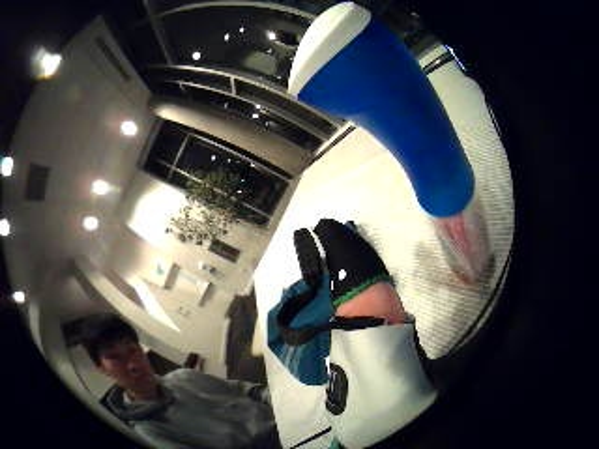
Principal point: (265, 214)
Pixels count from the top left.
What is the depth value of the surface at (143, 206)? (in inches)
In this image, the depth of the surface at (143, 206) is roughly 112.3 inches.
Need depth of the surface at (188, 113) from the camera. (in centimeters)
The surface at (188, 113) sits 216.4 centimeters from the camera.
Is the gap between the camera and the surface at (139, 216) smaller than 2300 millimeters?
no
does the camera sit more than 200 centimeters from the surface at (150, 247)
yes
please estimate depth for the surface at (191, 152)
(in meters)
From the lens, the surface at (191, 152) is about 3.411 meters away.
